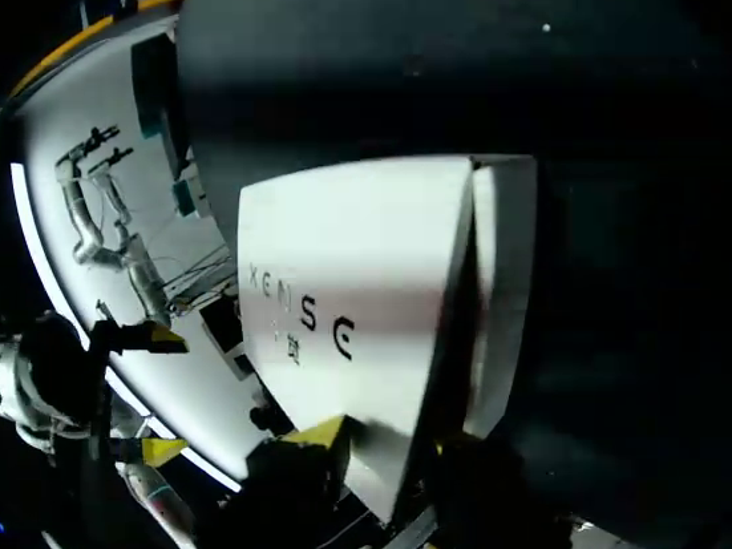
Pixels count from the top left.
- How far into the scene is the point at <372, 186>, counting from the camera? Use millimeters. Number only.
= 82
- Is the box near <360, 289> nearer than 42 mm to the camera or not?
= No.
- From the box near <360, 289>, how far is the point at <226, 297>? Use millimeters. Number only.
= 2040
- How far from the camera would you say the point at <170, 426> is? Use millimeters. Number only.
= 2456
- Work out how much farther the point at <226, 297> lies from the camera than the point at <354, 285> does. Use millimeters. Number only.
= 1759
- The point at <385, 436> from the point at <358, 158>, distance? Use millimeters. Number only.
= 137
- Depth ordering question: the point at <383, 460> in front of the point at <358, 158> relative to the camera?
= Yes.
